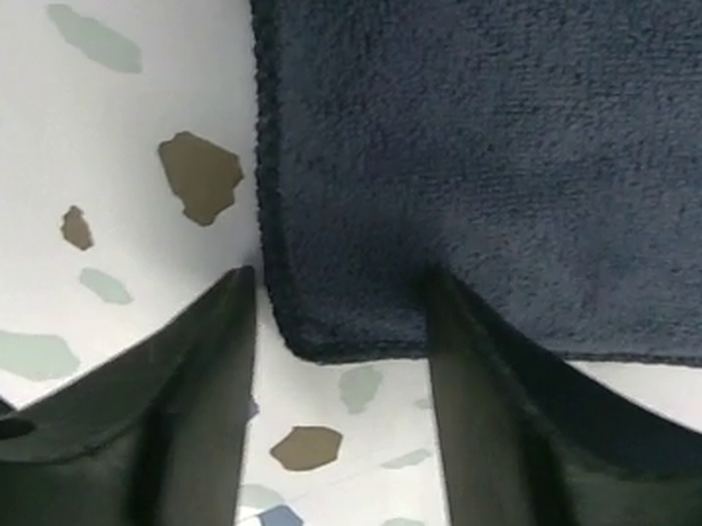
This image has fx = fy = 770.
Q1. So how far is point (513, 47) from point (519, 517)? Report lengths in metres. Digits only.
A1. 0.075

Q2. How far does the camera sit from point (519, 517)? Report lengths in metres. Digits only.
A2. 0.071

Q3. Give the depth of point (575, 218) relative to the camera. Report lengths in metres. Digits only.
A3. 0.138

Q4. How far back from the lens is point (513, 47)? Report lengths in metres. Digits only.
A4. 0.119

